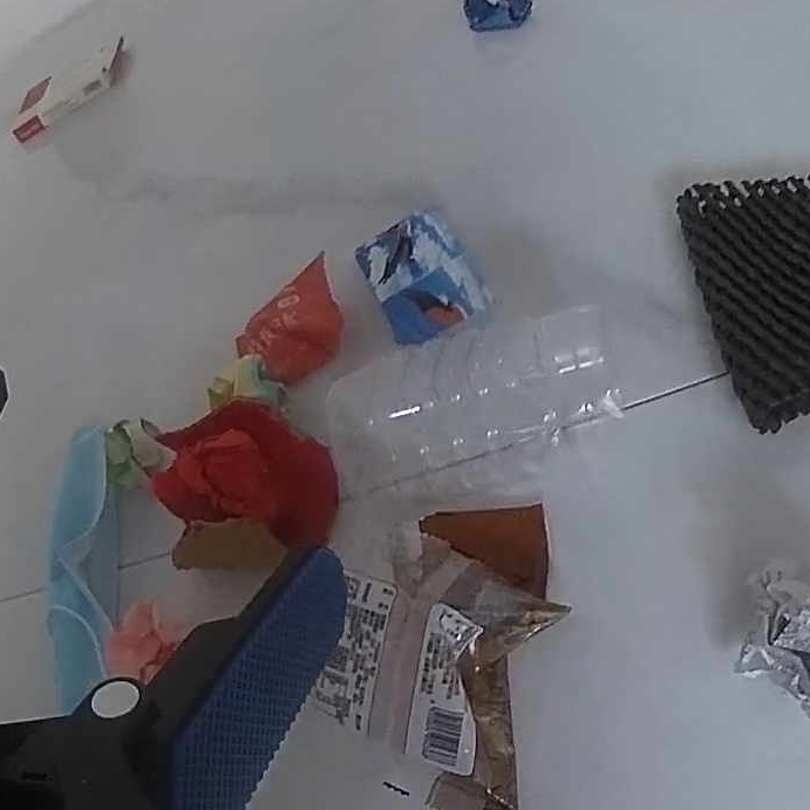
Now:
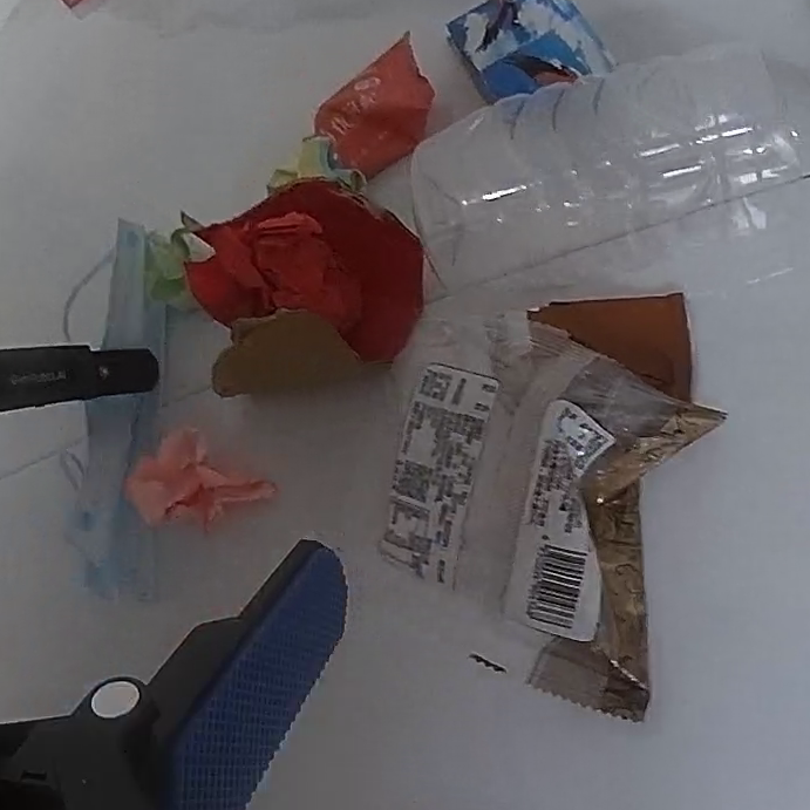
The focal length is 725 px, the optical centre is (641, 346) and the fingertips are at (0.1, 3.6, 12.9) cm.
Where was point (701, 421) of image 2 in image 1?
[551, 614]
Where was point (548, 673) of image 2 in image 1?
[440, 797]
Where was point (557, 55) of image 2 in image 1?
[444, 291]
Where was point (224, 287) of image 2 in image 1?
[180, 491]
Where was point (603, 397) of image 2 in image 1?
[474, 598]
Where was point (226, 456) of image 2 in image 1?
[180, 621]
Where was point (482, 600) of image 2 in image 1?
[389, 744]
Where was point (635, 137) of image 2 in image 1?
[502, 383]
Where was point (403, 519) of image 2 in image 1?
[329, 684]
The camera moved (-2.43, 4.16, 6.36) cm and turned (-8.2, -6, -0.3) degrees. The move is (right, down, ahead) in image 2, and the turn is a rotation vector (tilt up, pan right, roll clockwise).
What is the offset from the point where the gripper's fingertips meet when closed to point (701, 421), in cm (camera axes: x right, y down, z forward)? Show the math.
Match in image 1: (551, 614)
Lens distortion: too large to triangulate
Depth ≈ 21.1 cm
Right of the camera = (x - centre x) * depth / focal length = (701 - 641) * 21.1 / 725 = 1.7 cm
Down from the camera = (y - centre y) * depth / focal length = (421 - 346) * 21.1 / 725 = 2.2 cm
From the fingertips = (right, down, depth) - fingertips = (1.7, 2.2, 21.1) - (0.1, 3.6, 12.9) = (1.6, -1.4, 8.2) cm
Between the fingers? no
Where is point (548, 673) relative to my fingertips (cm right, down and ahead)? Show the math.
Match in image 1: (440, 797)
Lens distortion: too large to triangulate
Depth ≈ 19.3 cm
Right of the camera ≈ -2.7 cm
Down from the camera ≈ 9.5 cm
From the fingertips = (right, down, depth) - fingertips = (-2.7, 9.5, 19.3) - (0.1, 3.6, 12.9) = (-2.8, 5.9, 6.4) cm
Between the fingers? no
